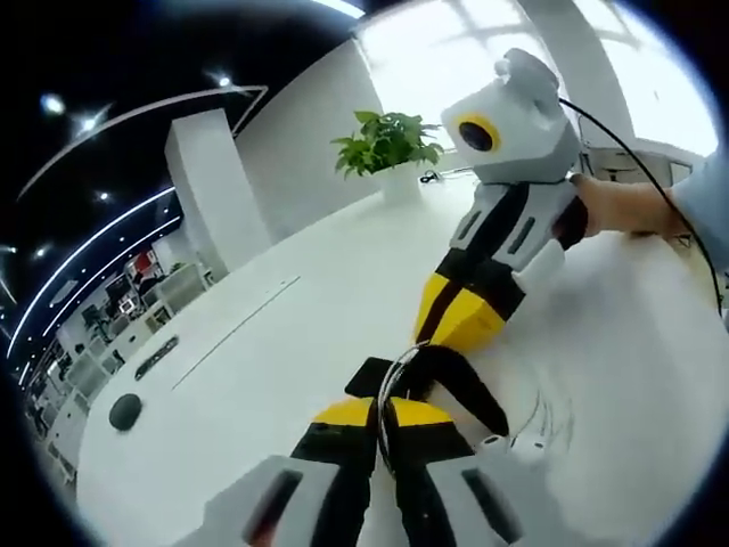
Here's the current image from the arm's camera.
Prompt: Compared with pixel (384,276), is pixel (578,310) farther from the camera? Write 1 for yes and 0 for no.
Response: 0

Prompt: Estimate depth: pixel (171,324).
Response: 41.7 cm

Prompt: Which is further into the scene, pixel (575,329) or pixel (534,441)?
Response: pixel (575,329)

